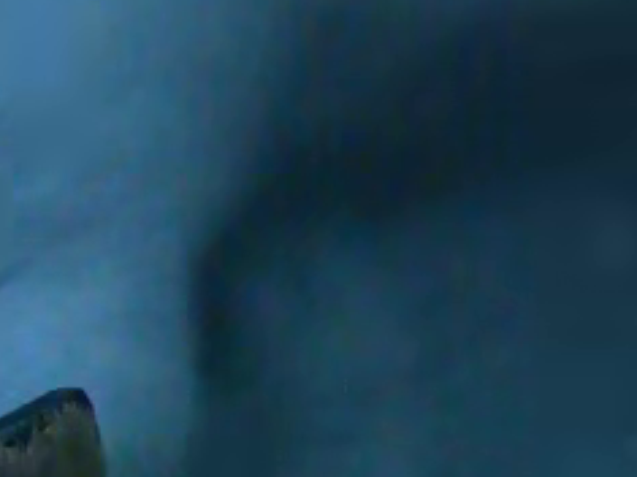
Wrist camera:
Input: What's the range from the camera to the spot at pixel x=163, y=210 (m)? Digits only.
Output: 0.157
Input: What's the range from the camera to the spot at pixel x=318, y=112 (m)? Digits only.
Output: 0.148
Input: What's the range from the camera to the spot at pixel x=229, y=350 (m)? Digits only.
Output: 0.157
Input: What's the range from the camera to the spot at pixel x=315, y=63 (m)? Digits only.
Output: 0.147
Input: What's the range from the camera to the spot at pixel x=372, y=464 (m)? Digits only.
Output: 0.152
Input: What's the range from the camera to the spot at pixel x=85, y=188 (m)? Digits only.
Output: 0.160
